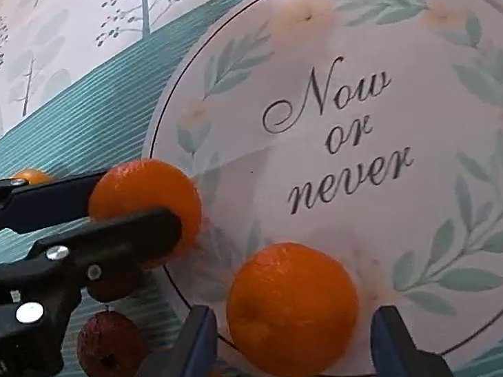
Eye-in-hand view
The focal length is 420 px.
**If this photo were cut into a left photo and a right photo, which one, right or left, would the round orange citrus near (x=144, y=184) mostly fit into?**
left

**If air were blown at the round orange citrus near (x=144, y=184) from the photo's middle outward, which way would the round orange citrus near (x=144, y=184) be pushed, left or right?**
left

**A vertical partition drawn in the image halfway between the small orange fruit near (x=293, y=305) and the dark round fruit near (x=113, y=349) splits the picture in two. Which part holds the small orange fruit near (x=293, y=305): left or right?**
right

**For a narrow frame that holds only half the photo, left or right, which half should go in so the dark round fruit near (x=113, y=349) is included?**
left

